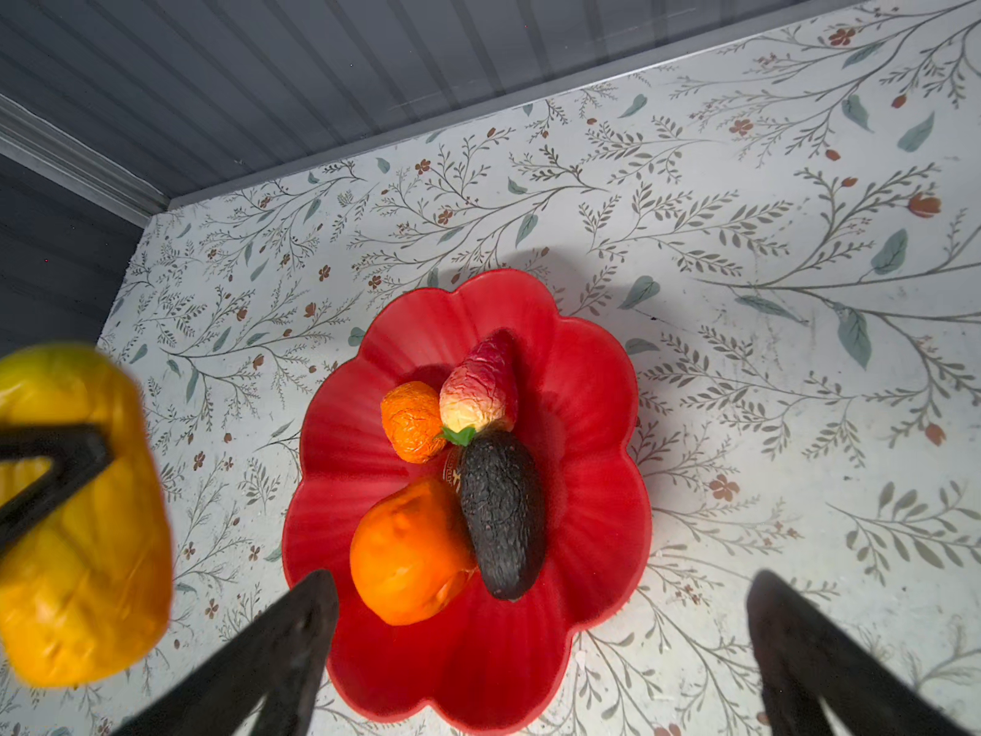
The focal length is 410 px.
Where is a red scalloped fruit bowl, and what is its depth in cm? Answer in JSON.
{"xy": [480, 663], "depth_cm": 23.1}
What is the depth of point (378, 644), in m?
0.251
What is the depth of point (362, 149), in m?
0.495
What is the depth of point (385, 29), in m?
0.399
